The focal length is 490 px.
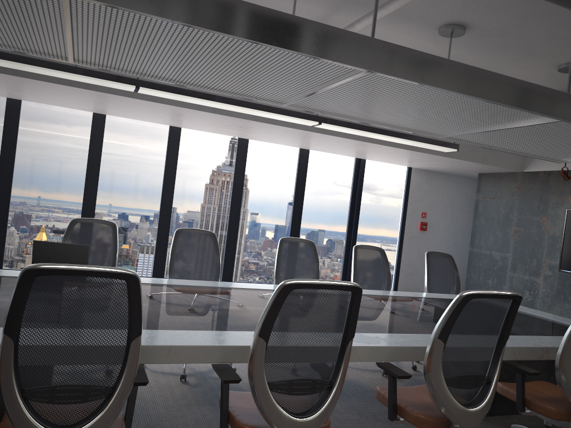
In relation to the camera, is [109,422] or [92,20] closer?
[109,422]

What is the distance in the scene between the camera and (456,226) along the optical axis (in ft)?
33.1

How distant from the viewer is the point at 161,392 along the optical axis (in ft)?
11.9

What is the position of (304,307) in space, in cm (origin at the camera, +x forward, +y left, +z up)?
(216, -8, -41)

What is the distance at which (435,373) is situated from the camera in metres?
2.47

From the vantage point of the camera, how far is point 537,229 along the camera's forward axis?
783 cm

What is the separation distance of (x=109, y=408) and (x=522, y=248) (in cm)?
769

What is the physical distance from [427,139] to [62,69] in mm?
4177

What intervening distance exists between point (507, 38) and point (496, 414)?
136 inches

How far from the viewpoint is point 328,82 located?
10.8 ft

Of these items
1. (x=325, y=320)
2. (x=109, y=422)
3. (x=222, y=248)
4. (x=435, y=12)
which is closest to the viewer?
(x=109, y=422)

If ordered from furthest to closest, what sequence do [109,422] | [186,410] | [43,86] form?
1. [43,86]
2. [186,410]
3. [109,422]

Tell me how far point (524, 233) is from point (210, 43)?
22.8ft

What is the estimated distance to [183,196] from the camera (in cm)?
806

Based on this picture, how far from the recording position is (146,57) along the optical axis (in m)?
3.21

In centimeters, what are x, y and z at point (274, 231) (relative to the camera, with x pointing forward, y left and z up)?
(869, 20, -31)

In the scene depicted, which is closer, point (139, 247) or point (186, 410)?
point (186, 410)

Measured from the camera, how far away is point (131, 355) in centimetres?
190

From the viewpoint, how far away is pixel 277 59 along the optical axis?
293 centimetres

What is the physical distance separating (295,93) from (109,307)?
2.36m

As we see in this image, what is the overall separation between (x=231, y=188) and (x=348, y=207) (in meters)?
2.28

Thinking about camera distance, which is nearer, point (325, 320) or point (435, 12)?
point (325, 320)

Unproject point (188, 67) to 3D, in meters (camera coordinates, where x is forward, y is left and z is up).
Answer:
(3.33, 0.65, 0.99)
